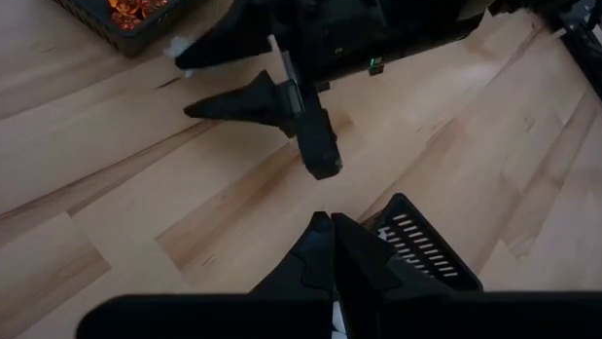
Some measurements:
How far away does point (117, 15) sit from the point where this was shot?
around 0.239 m
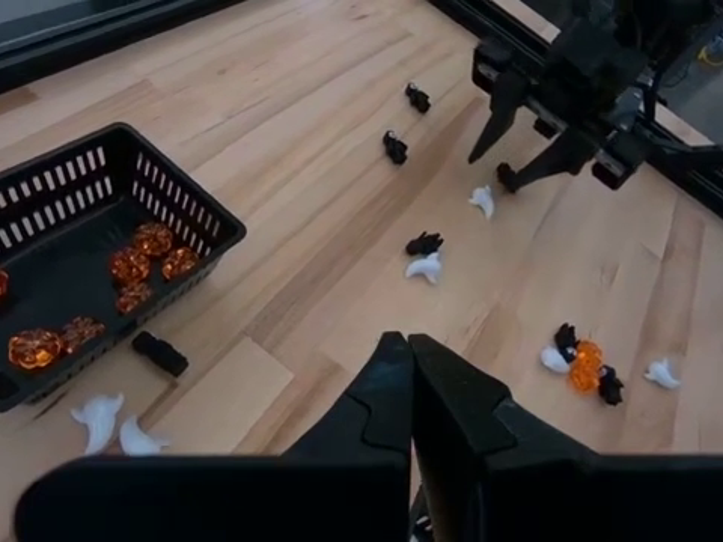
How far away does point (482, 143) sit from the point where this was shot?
around 0.448 m
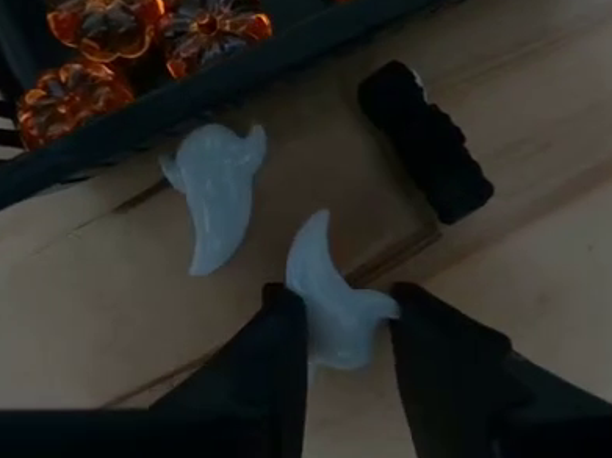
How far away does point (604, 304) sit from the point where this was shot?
around 0.107 m
